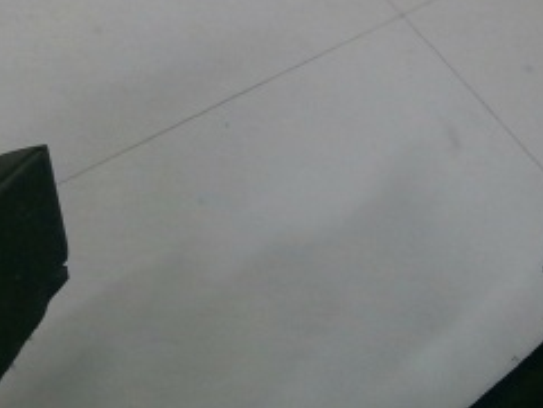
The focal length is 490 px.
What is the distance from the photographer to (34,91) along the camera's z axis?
144 millimetres

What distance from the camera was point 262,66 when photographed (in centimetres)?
15.7

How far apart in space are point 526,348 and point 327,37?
113 mm

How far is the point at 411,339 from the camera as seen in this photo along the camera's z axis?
0.416ft

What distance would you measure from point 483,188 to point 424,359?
5.6 cm

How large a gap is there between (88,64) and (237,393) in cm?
10.5

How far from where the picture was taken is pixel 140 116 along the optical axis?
0.474 ft

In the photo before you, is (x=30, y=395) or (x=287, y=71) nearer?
(x=30, y=395)

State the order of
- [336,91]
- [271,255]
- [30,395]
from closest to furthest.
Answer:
1. [30,395]
2. [271,255]
3. [336,91]

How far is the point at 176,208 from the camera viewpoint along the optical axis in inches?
5.27

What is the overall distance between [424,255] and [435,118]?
0.156 ft

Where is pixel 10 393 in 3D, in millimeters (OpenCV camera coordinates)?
(-59, 43, 111)

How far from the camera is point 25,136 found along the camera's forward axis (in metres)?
0.137

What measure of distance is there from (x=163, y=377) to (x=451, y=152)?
0.349ft

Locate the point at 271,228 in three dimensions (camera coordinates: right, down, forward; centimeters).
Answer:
(0.0, 0.7, 13.5)

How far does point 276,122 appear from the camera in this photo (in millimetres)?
149

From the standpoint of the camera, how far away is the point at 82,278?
0.404ft

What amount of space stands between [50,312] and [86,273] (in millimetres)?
12

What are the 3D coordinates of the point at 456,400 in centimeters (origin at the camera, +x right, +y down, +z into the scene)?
(4.7, 5.0, 12.2)

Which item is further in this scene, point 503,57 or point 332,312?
point 503,57

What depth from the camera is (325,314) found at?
127mm

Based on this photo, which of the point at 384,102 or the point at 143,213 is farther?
the point at 384,102

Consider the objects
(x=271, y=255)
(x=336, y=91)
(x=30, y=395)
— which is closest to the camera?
(x=30, y=395)
